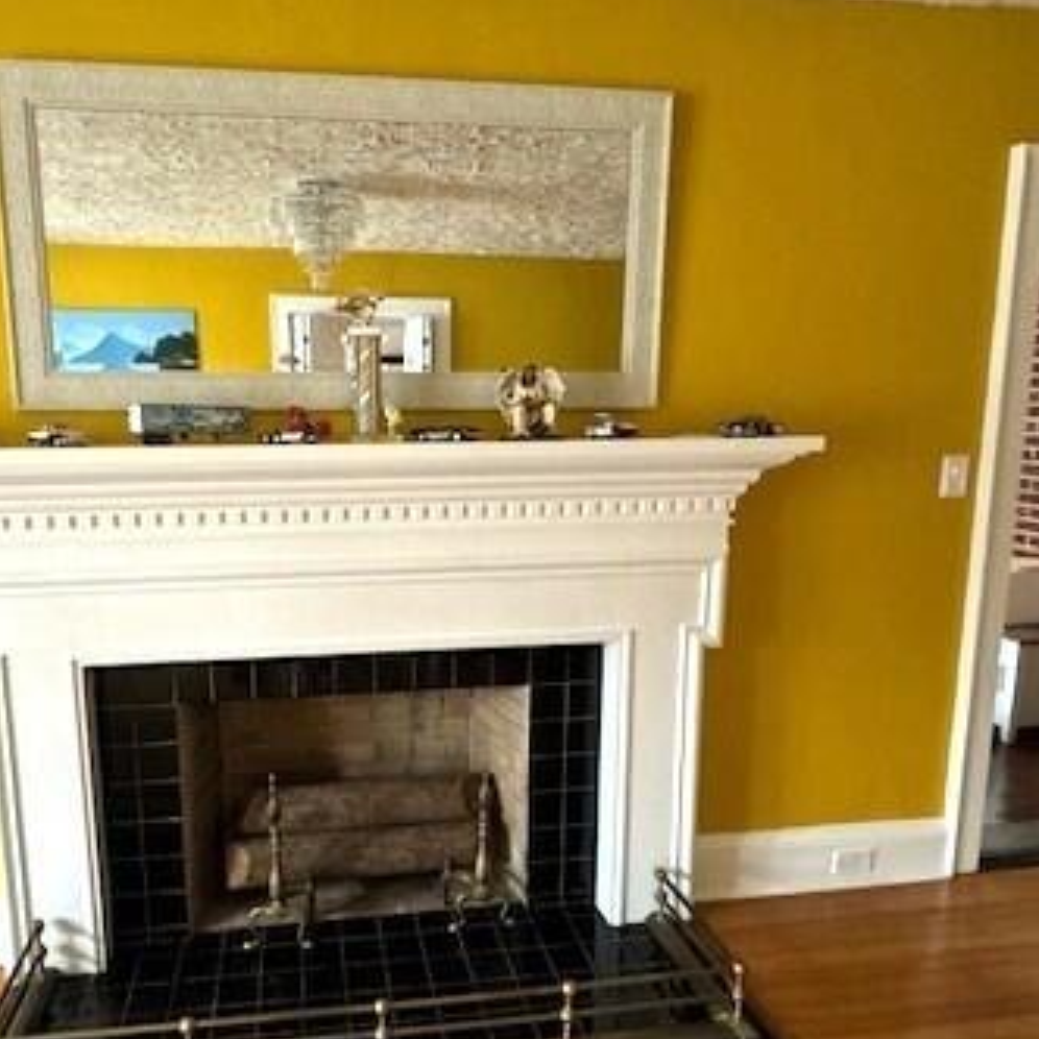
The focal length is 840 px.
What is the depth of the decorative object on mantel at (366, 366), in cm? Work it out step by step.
Edges: (356, 294), (376, 439)
True size ≈ 32.3 cm
Size in the image = √((376 - 356)² + (439 - 294)²) = 146 px
Depth = focal length × true size / size in the image = 840 × 32.3 / 146 = 185.8 cm
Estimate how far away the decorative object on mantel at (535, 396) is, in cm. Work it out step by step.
Edges: (531, 363), (531, 439)
True size ≈ 17.0 cm
Size in the image = 439 - 363 = 76 px
Depth = focal length × true size / size in the image = 840 × 17.0 / 76 = 187.9 cm
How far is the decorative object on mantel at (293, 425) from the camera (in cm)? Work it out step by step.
Edges: (265, 433), (330, 433)
True size ≈ 14.0 cm
Size in the image = 330 - 265 = 65 px
Depth = focal length × true size / size in the image = 840 × 14.0 / 65 = 180.9 cm
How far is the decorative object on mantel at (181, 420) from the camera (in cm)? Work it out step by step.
Edges: (127, 423), (250, 423)
True size ≈ 26.2 cm
Size in the image = 250 - 127 = 123 px
Depth = focal length × true size / size in the image = 840 × 26.2 / 123 = 178.9 cm
